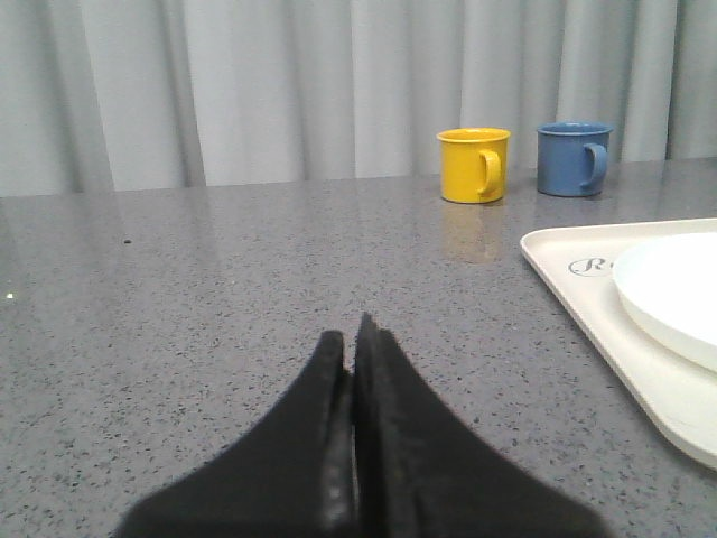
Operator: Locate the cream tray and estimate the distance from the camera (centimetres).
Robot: 584,297, 35.5 centimeters
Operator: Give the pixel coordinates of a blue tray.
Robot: not in the image
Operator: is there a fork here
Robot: no
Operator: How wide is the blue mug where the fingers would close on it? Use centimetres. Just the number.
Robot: 7.1
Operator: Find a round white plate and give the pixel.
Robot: 672,290
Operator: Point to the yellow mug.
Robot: 474,165
